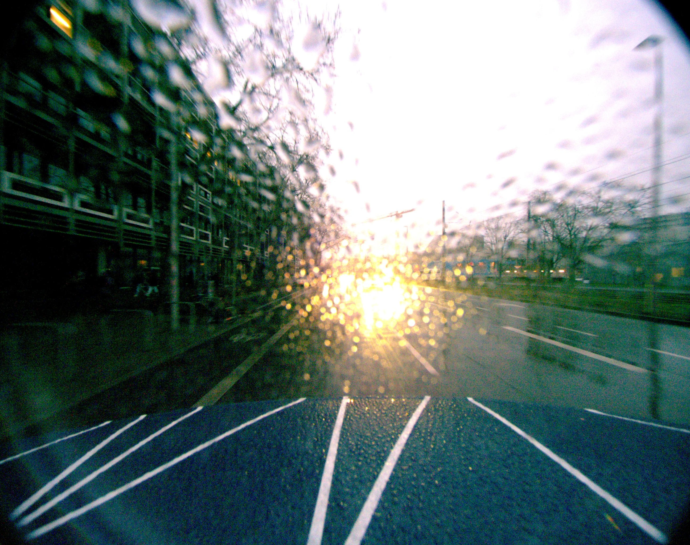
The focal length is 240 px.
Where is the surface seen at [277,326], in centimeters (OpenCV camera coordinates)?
(-234, 176, 824)

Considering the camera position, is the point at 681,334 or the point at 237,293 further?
the point at 237,293

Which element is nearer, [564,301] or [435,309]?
[435,309]

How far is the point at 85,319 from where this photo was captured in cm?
864

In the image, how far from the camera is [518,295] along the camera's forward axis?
16.5 meters

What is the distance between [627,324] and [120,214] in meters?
23.3

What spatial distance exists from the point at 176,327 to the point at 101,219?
494 inches

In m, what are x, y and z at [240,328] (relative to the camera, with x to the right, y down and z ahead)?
(-3.57, 1.80, 8.16)

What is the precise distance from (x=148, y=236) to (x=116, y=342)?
1328 cm

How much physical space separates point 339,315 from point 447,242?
17.4 meters

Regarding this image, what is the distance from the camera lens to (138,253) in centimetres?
1751

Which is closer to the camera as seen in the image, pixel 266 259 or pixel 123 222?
pixel 123 222

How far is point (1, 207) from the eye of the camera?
360 inches

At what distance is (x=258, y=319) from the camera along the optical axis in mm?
9920

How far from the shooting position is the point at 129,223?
1467cm

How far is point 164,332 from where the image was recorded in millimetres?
7230

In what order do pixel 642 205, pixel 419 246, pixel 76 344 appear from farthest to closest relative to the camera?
pixel 642 205 → pixel 419 246 → pixel 76 344

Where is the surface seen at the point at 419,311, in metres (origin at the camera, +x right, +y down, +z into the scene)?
(3.23, 1.58, 10.62)

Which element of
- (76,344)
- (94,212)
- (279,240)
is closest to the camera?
(76,344)

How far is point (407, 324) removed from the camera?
8076 millimetres

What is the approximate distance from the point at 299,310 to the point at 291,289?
46.9ft

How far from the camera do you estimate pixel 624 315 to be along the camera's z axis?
8.36 metres

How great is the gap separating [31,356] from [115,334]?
1933 mm
